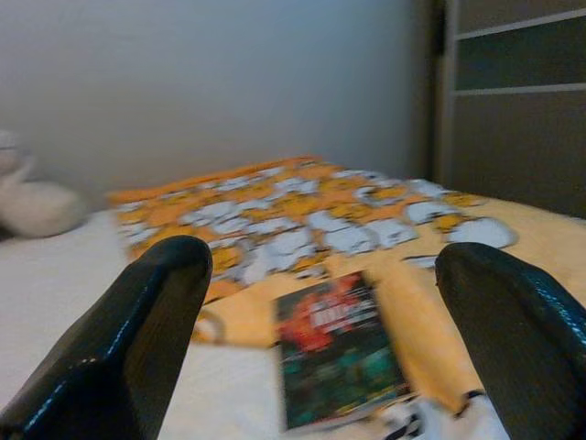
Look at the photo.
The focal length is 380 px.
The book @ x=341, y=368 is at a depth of 41.0 cm.
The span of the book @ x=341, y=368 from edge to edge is 12.8 cm.
